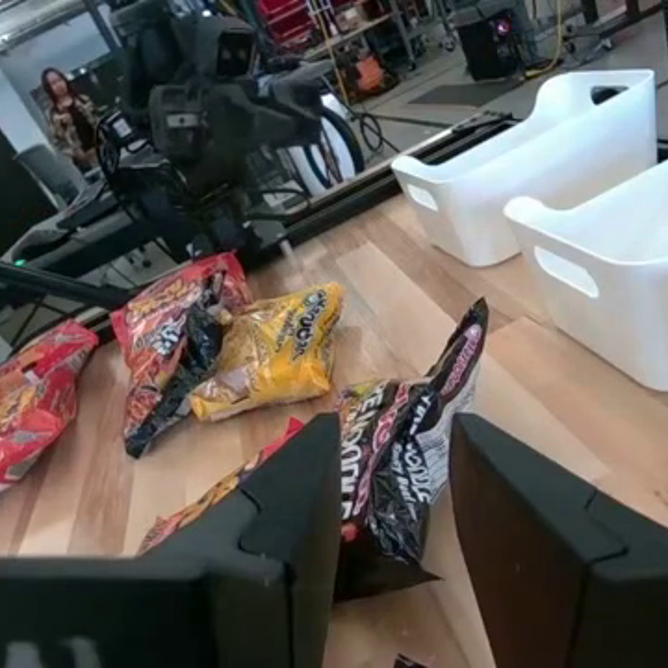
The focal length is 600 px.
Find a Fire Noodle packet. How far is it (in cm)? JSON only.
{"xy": [60, 349], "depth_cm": 63.0}
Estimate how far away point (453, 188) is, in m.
0.457
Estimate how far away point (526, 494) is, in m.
0.072
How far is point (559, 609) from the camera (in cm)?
6.3
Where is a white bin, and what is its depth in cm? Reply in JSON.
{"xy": [579, 147], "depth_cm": 46.3}
